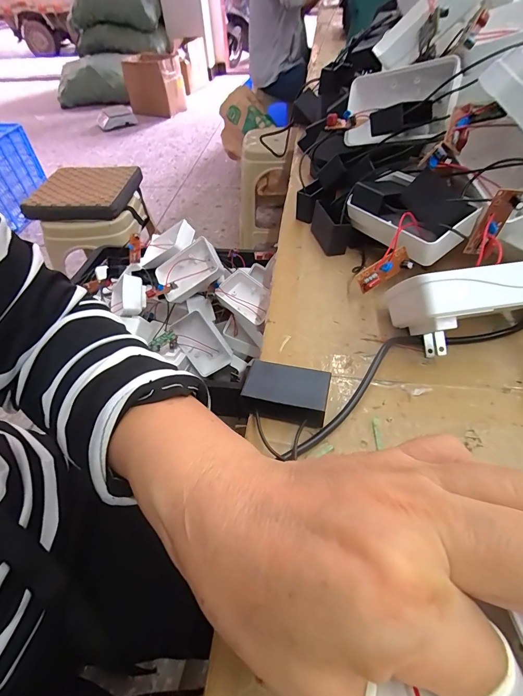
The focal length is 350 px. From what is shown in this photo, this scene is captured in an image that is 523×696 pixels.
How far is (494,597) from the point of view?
0.092m

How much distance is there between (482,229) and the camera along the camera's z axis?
0.752 feet

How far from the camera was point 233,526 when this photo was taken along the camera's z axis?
113 millimetres

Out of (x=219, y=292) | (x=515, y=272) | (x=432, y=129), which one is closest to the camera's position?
(x=515, y=272)

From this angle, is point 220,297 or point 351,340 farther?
point 220,297

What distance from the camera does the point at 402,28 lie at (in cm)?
33.0

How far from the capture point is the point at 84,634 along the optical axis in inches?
11.87

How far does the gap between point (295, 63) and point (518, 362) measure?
7.184 ft

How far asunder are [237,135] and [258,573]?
2.357 meters

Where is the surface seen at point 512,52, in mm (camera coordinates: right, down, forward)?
(165, -194, 229)

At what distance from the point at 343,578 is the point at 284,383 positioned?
0.393 ft

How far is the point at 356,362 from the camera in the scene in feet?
0.754

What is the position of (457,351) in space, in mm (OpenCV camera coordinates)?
(131, 2, 234)

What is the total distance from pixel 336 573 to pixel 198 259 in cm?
45.9

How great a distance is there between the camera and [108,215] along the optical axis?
1064 mm

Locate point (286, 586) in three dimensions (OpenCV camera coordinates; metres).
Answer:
(0.007, 0.063, 0.092)

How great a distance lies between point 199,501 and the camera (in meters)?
0.126

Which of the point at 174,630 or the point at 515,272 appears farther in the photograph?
the point at 174,630

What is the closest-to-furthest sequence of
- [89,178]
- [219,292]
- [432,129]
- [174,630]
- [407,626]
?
[407,626], [432,129], [174,630], [219,292], [89,178]

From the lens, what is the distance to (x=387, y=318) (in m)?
0.255

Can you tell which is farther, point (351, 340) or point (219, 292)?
point (219, 292)

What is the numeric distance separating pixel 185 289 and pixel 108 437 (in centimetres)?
34.3

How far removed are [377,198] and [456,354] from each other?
5.28 inches
